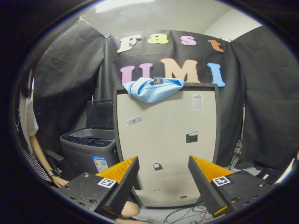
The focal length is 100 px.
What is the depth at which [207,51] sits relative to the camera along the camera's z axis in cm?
71.0

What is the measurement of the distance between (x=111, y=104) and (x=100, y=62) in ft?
2.01

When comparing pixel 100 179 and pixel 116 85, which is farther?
pixel 116 85

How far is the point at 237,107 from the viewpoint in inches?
26.69

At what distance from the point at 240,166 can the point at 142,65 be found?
144.2cm

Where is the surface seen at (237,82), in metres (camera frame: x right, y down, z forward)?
(0.820, -0.347, 0.656)

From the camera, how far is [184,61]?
0.73m

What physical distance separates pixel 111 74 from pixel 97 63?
23.2 cm

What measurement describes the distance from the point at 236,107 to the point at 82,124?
4.662ft

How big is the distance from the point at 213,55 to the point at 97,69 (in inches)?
44.56

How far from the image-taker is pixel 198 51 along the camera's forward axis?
0.72m

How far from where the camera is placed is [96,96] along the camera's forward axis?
2.740ft

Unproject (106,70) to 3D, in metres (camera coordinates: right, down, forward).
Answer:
(-0.419, -0.437, 0.820)

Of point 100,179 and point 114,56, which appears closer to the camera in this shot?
point 100,179

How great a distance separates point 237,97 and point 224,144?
20.72 inches

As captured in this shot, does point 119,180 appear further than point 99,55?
No

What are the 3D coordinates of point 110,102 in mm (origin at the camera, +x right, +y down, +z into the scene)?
(-253, -72, 616)

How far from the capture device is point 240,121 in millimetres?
675

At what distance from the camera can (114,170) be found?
10.1 centimetres

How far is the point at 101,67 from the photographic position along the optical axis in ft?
2.71

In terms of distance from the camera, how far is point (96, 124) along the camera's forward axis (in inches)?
25.97
